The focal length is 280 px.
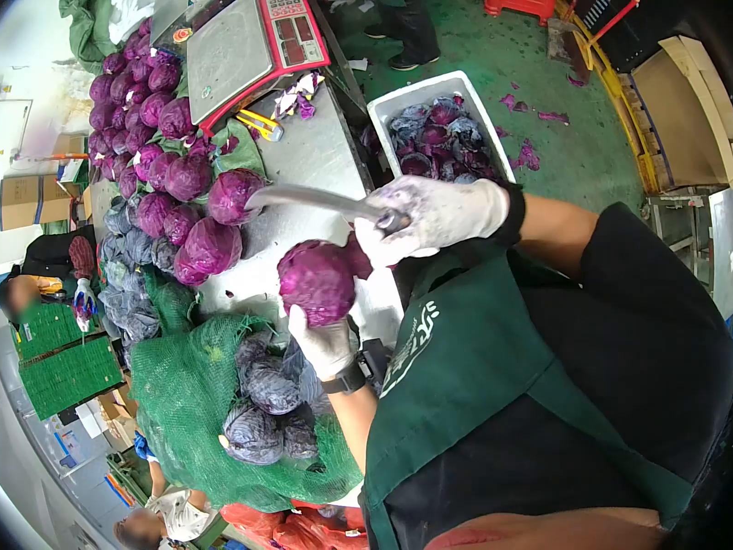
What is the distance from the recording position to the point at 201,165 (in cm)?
50.7

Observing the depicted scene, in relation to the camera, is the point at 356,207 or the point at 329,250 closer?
the point at 356,207

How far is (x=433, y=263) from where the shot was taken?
0.52 metres

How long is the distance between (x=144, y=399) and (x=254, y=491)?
440 mm

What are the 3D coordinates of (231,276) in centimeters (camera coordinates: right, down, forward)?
(-32.2, 0.6, 61.9)

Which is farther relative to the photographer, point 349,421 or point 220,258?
point 220,258

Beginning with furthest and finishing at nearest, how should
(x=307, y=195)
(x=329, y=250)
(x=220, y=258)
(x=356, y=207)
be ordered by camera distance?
(x=220, y=258) → (x=329, y=250) → (x=356, y=207) → (x=307, y=195)

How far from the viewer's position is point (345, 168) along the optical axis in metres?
0.49

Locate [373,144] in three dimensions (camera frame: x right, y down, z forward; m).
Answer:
(0.033, -0.510, 1.023)

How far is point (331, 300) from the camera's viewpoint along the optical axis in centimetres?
33.2

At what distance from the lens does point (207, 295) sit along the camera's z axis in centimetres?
66.0

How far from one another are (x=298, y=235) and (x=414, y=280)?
24.1cm

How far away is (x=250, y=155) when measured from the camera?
1.713 ft

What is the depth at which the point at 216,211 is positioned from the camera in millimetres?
447

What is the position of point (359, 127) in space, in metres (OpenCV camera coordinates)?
(-0.022, -0.589, 1.021)

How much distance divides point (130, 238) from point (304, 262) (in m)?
0.68

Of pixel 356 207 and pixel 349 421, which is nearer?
pixel 356 207

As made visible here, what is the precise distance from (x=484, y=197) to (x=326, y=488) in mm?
691

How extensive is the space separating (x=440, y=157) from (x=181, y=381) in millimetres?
1055

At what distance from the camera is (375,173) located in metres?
1.06

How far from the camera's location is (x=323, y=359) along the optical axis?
14.59 inches

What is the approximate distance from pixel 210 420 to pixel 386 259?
552 millimetres

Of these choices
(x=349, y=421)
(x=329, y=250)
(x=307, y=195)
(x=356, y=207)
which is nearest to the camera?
(x=307, y=195)
